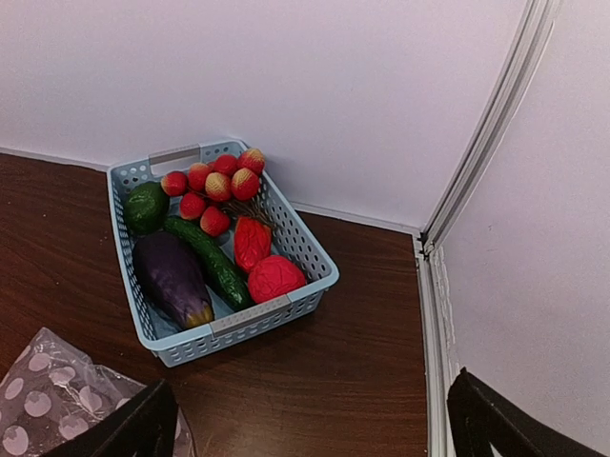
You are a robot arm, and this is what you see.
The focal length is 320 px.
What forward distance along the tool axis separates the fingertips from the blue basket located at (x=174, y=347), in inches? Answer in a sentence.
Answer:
Moving straight along its axis, the tool tip reaches the level of the blue basket after 4.9 inches.
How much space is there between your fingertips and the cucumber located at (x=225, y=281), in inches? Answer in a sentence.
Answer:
The cucumber located at (x=225, y=281) lies roughly 11.2 inches from the fingertips.
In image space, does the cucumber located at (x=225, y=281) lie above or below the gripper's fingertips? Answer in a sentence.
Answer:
In the photo, the cucumber located at (x=225, y=281) is above the gripper's fingertips.
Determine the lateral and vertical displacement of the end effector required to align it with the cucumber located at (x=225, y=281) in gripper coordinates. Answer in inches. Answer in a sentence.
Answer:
The alignment correction needed for the cucumber located at (x=225, y=281) in the gripper's frame is 3.9 inches to the left and 4.5 inches down.
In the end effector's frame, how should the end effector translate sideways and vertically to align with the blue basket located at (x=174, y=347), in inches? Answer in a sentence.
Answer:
To center the blue basket located at (x=174, y=347) on the tool axis, the gripper moves 4.6 inches to the left and 4.2 inches down.
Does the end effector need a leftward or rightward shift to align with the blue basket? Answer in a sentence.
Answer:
To center on the blue basket, the arm must translate left.
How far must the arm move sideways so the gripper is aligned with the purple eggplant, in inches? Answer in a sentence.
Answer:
Relative to the jaws, the side-to-side position of the purple eggplant is 6.1 inches to the left.
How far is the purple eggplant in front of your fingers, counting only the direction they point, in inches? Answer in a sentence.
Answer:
Only counting the approach direction, the purple eggplant is forward of the fingertip plane by 8.4 inches.
